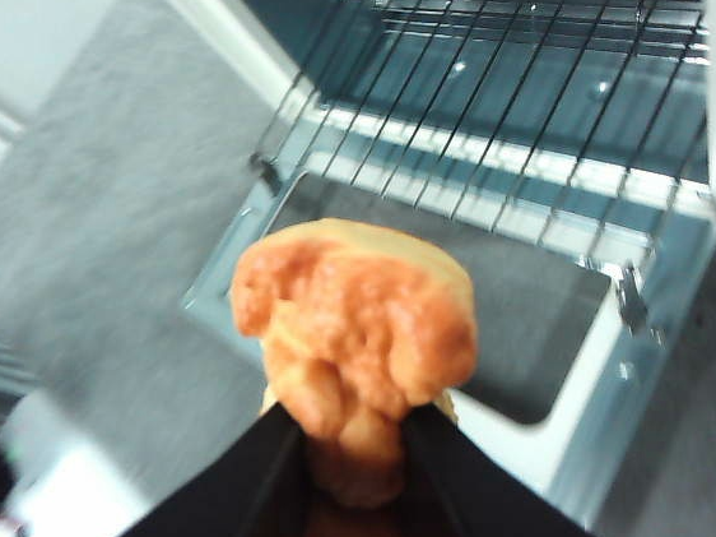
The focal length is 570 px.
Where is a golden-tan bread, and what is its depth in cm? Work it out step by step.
Location: (358, 309)
Edge pixels: (275, 395), (472, 295)
Span in pixels = √((472 − 275)² + (395 − 295)²) = 221 px
True span ≈ 3.8 cm
Distance = focal length × true span / span in pixels = 570 × 3.8 / 221 = 9.8 cm
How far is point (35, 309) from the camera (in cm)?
56.8
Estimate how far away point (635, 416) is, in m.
0.280
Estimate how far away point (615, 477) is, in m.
0.273
